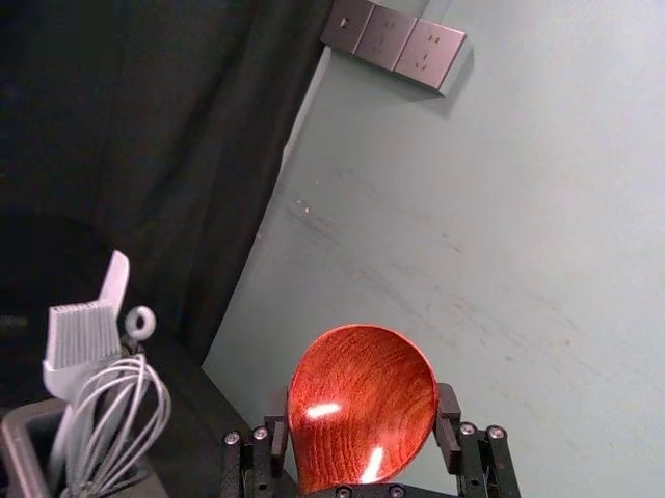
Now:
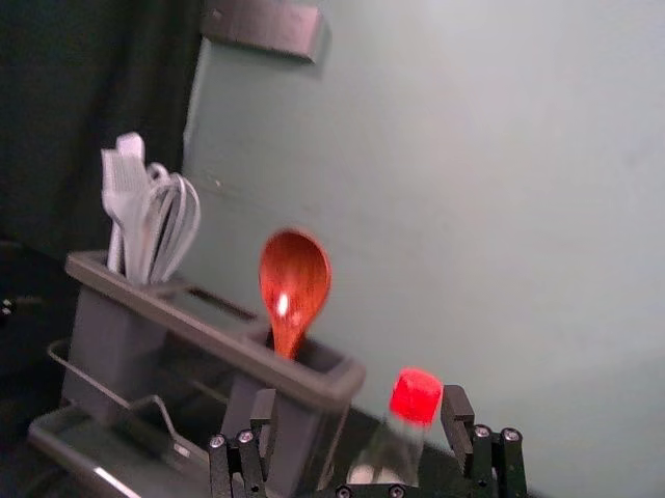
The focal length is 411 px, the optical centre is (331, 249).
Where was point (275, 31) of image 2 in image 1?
[406, 53]
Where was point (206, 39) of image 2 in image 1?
[328, 48]
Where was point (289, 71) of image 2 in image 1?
[412, 101]
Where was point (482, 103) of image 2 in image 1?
out of view
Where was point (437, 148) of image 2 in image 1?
[582, 243]
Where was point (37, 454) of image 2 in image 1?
out of view
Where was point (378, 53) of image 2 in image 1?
[531, 100]
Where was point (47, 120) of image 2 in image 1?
[145, 123]
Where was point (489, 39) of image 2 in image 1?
out of view
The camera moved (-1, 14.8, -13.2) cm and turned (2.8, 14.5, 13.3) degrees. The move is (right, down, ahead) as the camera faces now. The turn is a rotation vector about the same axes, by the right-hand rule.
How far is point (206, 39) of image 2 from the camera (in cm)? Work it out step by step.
Same point in image 1: (328, 48)
Lens distortion: small
With the camera's turn undone = (328, 48) rotated by (-2.8, -14.5, -13.3) degrees = (178, 82)
Shift in y = 82 − 39 = 43 px
Pixels from centre = 82 − 249 = -167 px
Depth = (focal length × move down − pixels from centre × move ahead) ÷ shift = (411 × 14.8 − (-167) × (-13.2)) ÷ 43 = (6082.8 − 2204.4) ÷ 43 = 3878.4 ÷ 43 = 90.2 cm
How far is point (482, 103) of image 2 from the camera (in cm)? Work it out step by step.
Same point in image 1: out of view, so can't triangulate
Depth by eye ≈ 73.4 cm
